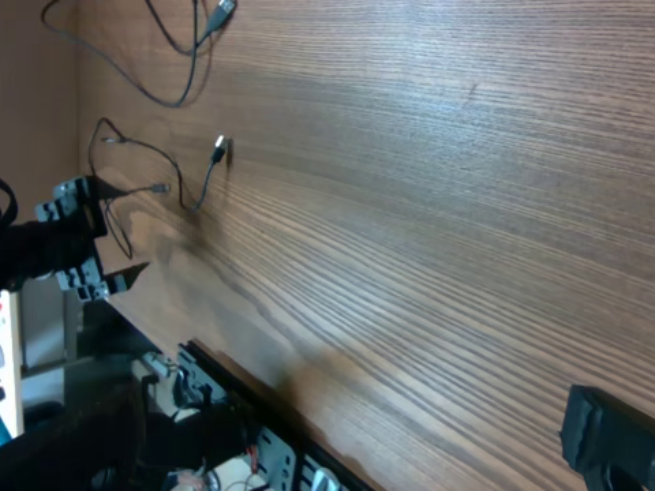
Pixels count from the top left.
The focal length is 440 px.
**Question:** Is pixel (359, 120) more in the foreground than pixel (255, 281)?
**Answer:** Yes.

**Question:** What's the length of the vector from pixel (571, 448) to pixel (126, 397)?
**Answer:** About 10.4 inches.

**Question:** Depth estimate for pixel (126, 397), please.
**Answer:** About 3.6 inches.

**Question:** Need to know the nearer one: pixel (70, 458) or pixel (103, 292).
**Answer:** Pixel (70, 458).

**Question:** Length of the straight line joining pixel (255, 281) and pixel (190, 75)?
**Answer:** About 10.2 inches.

